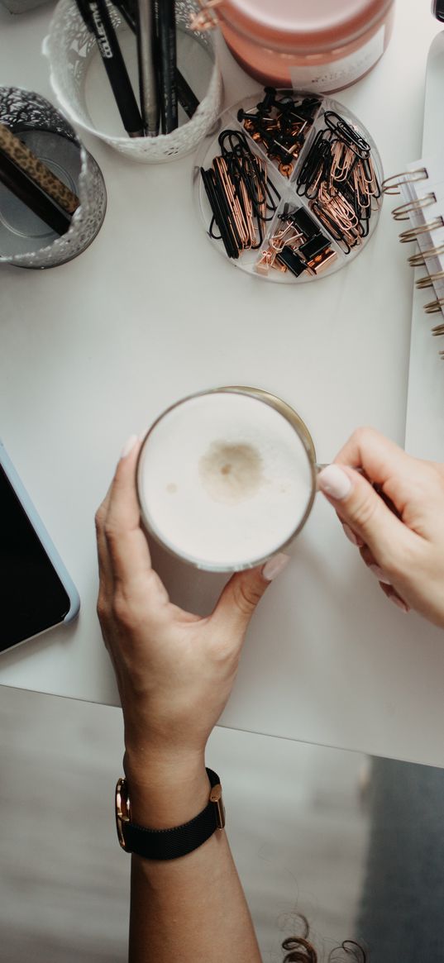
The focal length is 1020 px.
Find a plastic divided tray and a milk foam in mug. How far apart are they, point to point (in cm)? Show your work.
Plastic divided tray: at (288, 187), depth ≈ 53.6 cm
Milk foam in mug: at (226, 478), depth ≈ 47.6 cm
Offset in the image plane ≈ 15.6 cm
Depth offset = 53.6 - 47.6 = 6.0 cm
Straight-line distance = sqrt(offset in the image plane^2 + depth offset^2) = sqrt(15.6^2 + 6.0^2) = 16.7 cm
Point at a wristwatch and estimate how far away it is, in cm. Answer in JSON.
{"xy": [173, 836], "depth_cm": 54.4}
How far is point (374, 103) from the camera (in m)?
0.54
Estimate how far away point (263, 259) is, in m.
0.54
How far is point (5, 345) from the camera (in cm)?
57.4
